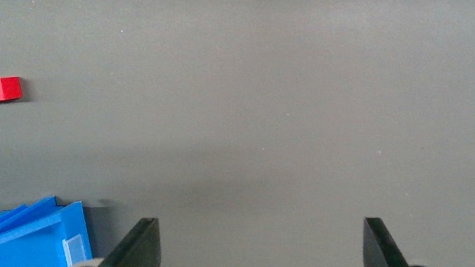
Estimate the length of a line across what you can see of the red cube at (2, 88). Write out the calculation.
Physical span ≈ 4.0 cm
Edge pixels: (2, 76), (4, 102)
Span in pixels = sqrt((4 - 2)^2 + (102 - 76)^2) = 26 px
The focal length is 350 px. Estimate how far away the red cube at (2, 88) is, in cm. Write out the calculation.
Depth = focal length * physical span / span in pixels = 350 * 4.0 / 26 = 53.8 cm
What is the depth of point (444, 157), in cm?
57.0
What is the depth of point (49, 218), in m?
0.520
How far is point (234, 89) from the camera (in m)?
0.563
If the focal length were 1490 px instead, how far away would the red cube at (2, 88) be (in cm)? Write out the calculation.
Depth = focal length * physical span / span in pixels = 1490 * 4.0 / 26 = 229.2 cm
